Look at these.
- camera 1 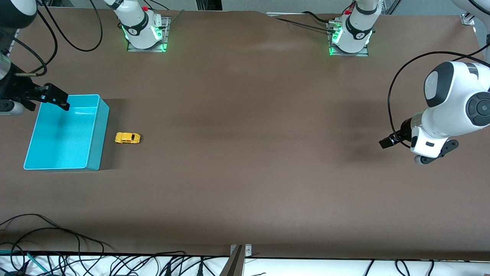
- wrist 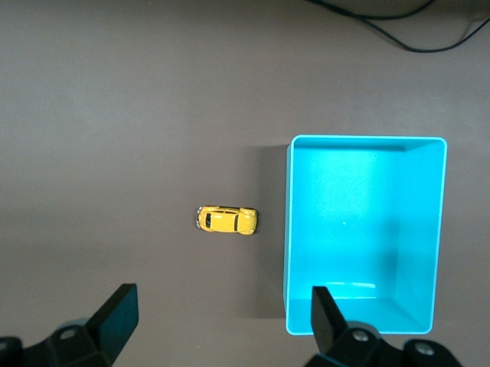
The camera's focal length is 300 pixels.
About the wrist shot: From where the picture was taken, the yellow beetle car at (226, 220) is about 529 mm away.
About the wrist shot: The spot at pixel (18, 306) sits 563 mm from the camera.
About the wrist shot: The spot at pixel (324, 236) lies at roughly 562 mm from the camera.
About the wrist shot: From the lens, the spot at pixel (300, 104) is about 542 mm away.
